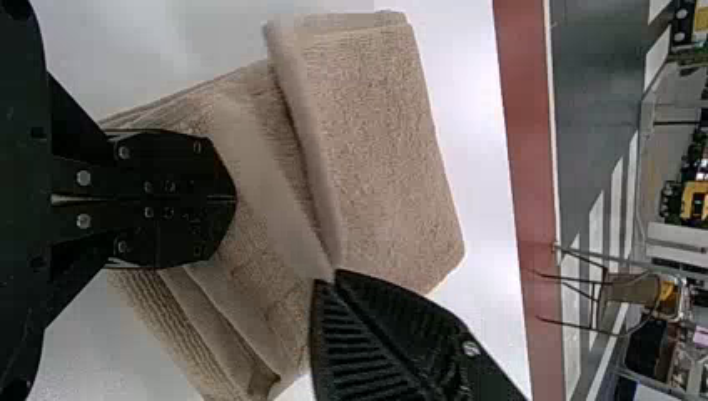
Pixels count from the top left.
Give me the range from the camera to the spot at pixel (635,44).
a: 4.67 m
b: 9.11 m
a
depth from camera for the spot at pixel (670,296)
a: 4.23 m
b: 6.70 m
b
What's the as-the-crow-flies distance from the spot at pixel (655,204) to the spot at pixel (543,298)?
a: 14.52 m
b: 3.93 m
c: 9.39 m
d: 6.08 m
d
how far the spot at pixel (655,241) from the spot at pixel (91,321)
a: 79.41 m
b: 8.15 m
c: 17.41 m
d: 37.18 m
b
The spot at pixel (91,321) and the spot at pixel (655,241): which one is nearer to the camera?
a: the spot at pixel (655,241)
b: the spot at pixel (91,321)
b
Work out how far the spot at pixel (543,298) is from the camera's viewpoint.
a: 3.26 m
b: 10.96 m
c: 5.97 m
a
